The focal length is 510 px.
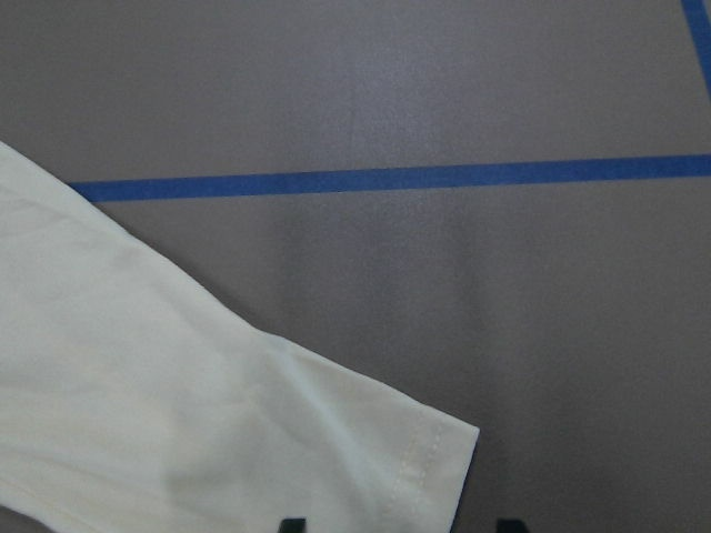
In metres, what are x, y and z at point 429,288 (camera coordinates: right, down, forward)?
(0.028, 0.009, 0.199)

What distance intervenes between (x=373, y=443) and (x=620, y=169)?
148mm

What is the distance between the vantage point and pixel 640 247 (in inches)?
7.84

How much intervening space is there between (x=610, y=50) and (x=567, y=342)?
0.452 feet

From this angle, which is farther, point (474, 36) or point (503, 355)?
point (474, 36)

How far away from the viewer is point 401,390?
18.7 centimetres

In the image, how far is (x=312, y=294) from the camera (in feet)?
0.660

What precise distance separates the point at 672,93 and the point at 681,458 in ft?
0.493

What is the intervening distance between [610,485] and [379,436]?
0.258ft

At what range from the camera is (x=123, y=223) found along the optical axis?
218 millimetres

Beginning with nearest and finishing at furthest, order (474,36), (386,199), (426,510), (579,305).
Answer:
(426,510), (579,305), (386,199), (474,36)

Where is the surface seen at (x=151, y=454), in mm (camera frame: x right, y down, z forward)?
(-73, 68, 184)

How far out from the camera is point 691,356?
0.184 metres

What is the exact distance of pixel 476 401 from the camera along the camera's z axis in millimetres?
184

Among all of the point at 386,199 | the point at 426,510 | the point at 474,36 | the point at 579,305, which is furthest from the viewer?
the point at 474,36

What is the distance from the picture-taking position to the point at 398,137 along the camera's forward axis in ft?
0.732

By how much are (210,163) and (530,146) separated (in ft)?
0.452

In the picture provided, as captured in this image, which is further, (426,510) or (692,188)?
(692,188)

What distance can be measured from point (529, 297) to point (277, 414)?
103 mm

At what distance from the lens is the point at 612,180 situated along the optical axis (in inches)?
8.25

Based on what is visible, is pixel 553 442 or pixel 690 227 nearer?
pixel 553 442

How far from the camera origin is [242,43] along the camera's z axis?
0.247 m

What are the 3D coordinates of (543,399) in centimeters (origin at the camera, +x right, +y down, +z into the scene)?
(6.6, 4.8, 18.2)
